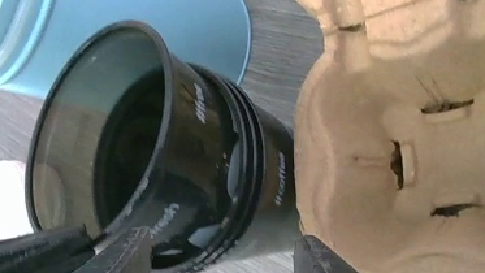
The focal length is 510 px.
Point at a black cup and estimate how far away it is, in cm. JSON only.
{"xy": [128, 144], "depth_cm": 23.2}
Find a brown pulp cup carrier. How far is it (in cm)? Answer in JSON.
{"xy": [451, 174], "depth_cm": 21.7}
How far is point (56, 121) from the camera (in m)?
0.217
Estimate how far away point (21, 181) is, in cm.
43.1
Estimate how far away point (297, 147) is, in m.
0.216
